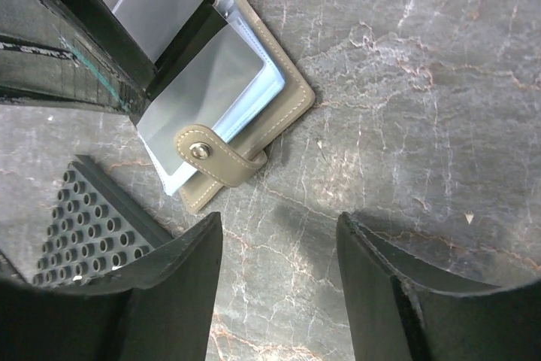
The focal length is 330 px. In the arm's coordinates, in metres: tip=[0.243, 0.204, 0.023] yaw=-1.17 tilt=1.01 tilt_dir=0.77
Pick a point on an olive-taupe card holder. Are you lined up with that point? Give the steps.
Olive-taupe card holder: pixel (229, 162)
Going straight down, the gripper lands at: (298, 215)
Gap right in the image ~ -0.020 m
Gap up in the image ~ 0.026 m
Image right, in the arm's axes = (cos(yaw), sin(yaw)) = (cos(-1.17), sin(-1.17)) = (0.390, -0.921)
Image up, in the arm's axes = (-sin(yaw), cos(yaw)) = (0.921, 0.390)
Move = gap right * image right + gap up * image up = -0.020 * (0.390, -0.921) + 0.026 * (0.921, 0.390) = (0.016, 0.029) m
New position = tip + move = (0.243, 0.204) + (0.016, 0.029) = (0.259, 0.233) m
Distance to move = sqrt(0.016**2 + 0.029**2) = 0.033 m
Lined up (within 0.02 m)? 0.033 >= 0.02, so no
